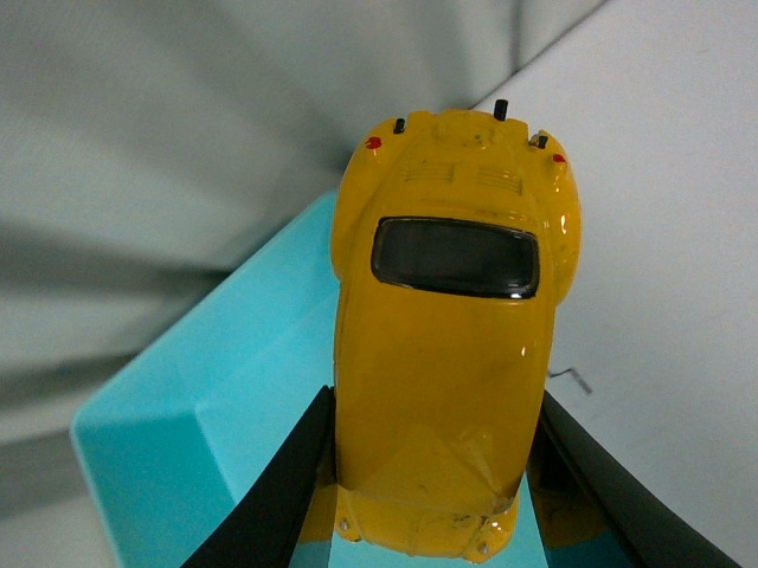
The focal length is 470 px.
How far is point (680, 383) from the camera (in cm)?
27.7
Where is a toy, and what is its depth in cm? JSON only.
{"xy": [456, 230], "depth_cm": 7.3}
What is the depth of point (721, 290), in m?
0.28
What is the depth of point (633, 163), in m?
0.30
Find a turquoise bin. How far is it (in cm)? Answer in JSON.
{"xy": [182, 431], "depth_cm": 36.8}
